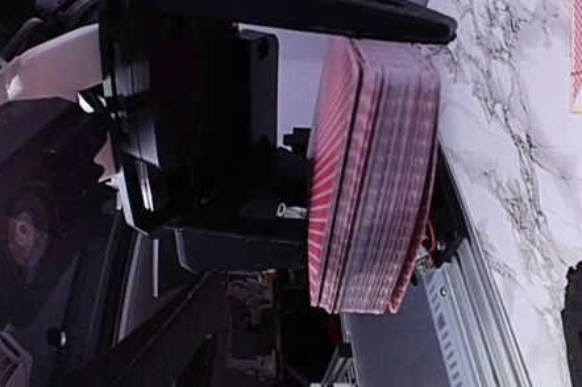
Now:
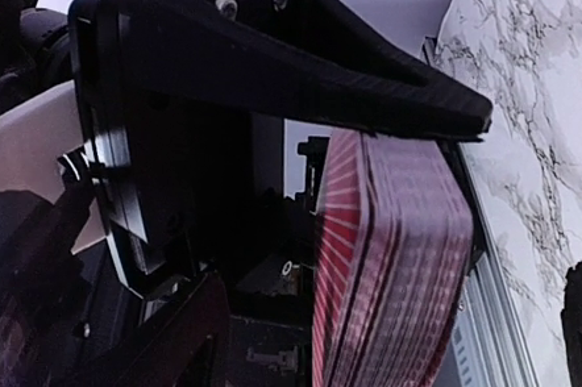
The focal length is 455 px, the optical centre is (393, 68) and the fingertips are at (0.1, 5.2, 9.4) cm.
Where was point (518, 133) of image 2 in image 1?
[495, 122]
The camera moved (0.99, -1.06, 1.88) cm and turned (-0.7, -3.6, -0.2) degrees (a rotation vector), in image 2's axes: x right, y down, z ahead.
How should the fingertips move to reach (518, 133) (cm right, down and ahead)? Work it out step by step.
In image 1: (495, 122)
Lens distortion: too large to triangulate
Depth ≈ 34.0 cm
Right of the camera ≈ 9.6 cm
Down from the camera ≈ 5.1 cm
From the fingertips = (right, down, depth) − fingertips = (9.6, 5.1, 34.0) − (0.1, 5.2, 9.4) = (9.5, -0.1, 24.6) cm
Would closing now pinch that exact spot? no
